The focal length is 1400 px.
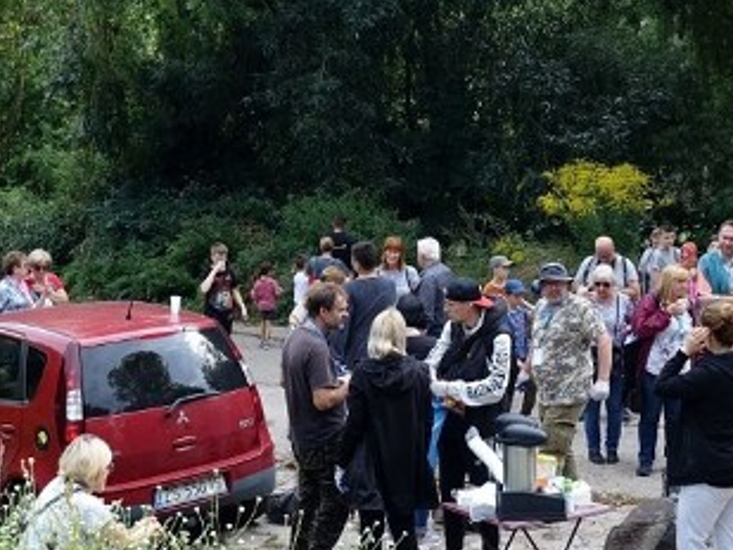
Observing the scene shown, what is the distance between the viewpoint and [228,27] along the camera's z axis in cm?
2271

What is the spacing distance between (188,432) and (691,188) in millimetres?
15637

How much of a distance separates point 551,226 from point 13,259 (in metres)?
10.7

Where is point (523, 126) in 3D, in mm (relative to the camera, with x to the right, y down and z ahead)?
(2590, -2442, 23056)

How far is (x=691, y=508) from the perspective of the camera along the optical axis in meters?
7.16

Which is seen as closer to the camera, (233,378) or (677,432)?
(677,432)

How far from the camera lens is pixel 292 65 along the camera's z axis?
72.6 feet

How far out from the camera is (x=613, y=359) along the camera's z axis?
11.3 meters

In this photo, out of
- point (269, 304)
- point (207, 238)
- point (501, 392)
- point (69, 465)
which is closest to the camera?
point (69, 465)

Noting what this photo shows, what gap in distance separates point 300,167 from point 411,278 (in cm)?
925

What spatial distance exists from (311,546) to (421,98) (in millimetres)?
16391

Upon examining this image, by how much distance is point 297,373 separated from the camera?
7933 millimetres

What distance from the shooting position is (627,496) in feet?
34.5

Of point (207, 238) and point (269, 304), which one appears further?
point (207, 238)

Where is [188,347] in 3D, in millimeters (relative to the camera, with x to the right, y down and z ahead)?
(-1184, 485, 9442)

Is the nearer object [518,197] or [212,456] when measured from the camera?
[212,456]

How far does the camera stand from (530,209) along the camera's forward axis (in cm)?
2242

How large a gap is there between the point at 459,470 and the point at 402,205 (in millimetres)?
14243

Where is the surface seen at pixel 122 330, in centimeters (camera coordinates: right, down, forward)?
(-159, 37, 925)

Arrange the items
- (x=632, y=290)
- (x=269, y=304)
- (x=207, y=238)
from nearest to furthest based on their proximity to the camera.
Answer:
(x=632, y=290) → (x=269, y=304) → (x=207, y=238)

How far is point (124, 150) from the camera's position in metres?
24.6

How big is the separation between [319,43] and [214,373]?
43.6 feet

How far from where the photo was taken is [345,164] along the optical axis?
22384 millimetres
